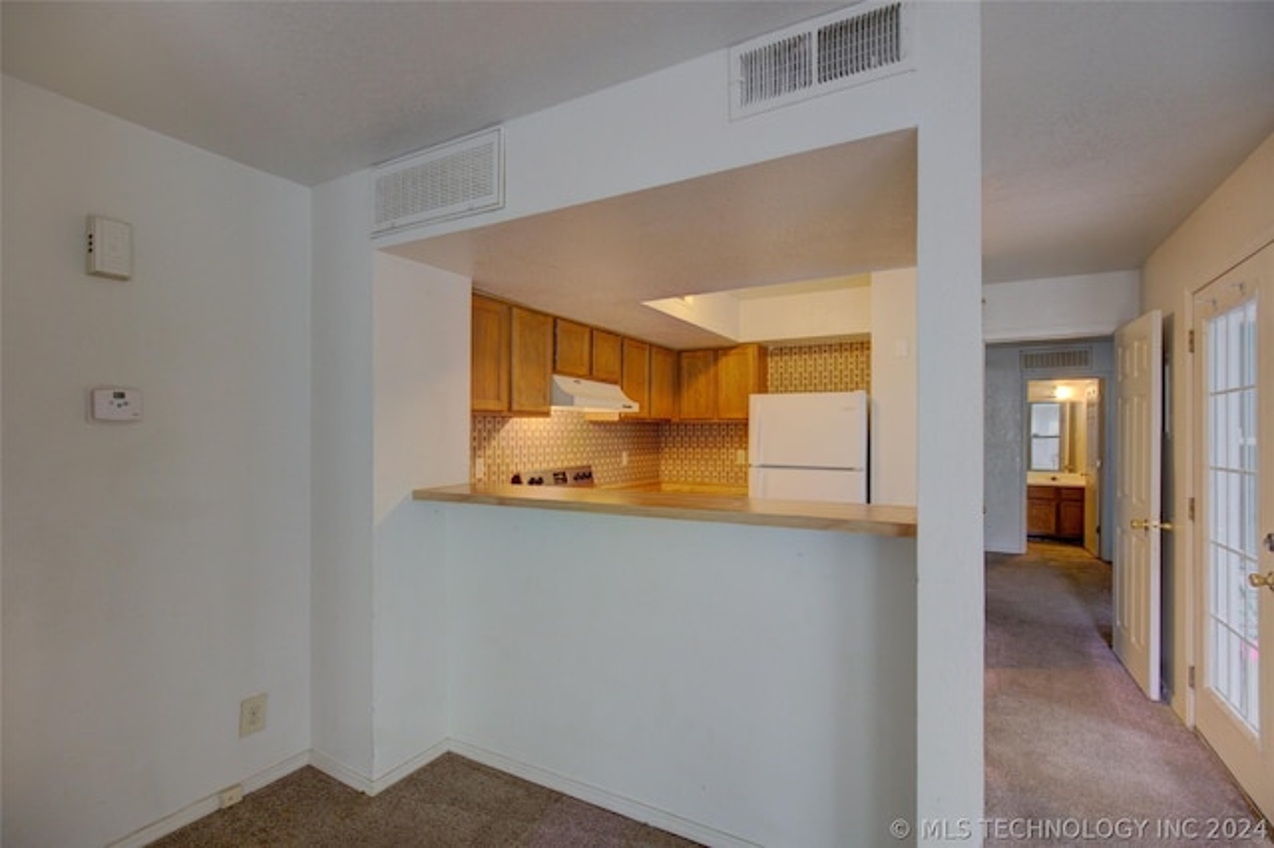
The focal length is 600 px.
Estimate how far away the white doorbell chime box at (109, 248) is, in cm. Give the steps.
Opposite edges: (110, 217), (110, 278)
Real size ≈ 18.9 cm
Size in the image = 278 − 217 = 61 px
Distance from the camera = focal length × real size ÷ size in the image = 600 × 18.9 ÷ 61 = 185.9 cm
